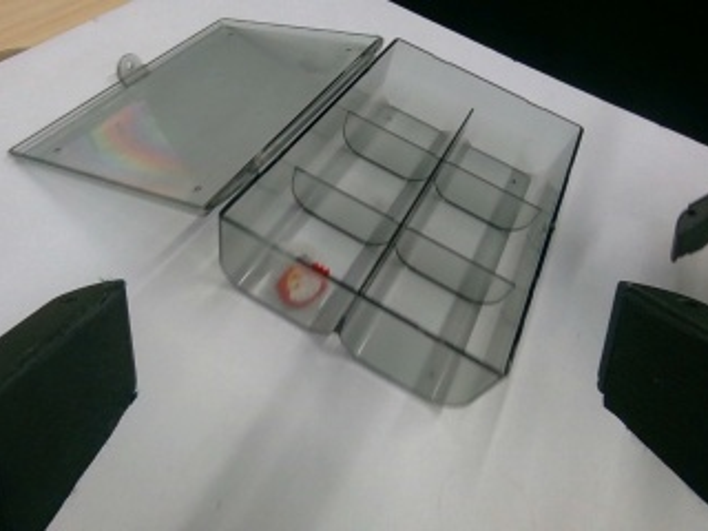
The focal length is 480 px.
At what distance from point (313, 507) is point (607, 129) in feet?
1.120

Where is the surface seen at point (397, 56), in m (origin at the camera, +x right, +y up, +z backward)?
(0.026, 0.129, -0.298)

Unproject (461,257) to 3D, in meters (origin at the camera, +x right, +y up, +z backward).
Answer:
(0.050, 0.004, -0.231)

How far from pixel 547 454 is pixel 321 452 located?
0.325ft

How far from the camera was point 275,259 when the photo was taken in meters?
0.188

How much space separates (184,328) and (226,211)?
0.055 m

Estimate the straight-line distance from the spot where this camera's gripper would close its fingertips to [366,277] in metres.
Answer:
0.124

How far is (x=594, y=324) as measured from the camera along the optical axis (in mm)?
260

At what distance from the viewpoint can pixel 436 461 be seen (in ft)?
0.648

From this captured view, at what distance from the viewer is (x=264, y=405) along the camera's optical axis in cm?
19.2

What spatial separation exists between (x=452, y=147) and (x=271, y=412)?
7.27 inches

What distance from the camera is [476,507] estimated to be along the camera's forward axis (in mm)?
191

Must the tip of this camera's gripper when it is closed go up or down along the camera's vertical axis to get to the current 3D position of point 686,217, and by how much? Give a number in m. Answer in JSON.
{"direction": "up", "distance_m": 0.028}

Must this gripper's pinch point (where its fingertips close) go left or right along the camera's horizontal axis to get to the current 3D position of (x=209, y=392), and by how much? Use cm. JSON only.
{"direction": "left", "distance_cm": 6.0}

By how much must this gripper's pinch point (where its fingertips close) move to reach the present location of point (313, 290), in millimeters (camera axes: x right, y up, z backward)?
(-19, -3, -76)

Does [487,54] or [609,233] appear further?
[487,54]

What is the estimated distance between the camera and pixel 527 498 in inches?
7.81

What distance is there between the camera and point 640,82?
464 mm

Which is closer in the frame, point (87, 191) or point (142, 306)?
point (142, 306)

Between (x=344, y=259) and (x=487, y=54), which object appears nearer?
(x=344, y=259)

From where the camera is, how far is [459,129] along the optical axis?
0.291m

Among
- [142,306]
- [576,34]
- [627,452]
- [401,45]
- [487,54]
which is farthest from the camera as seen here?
[576,34]

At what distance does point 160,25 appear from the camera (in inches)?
12.45

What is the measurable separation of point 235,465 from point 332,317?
67mm

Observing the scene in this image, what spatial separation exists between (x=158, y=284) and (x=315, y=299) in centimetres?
7.4

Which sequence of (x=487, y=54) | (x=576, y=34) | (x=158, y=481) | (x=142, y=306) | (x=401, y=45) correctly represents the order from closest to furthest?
(x=158, y=481)
(x=142, y=306)
(x=401, y=45)
(x=487, y=54)
(x=576, y=34)

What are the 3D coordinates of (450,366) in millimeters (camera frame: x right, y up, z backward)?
(36, -38, -183)
